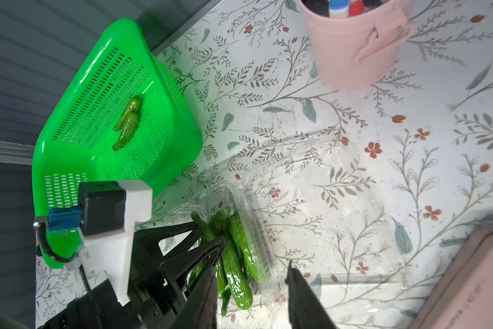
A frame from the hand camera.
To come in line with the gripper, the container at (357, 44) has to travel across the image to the left.
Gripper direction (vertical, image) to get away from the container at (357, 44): down.
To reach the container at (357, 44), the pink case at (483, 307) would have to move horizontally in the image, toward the left.
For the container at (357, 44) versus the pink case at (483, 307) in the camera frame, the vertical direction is up.
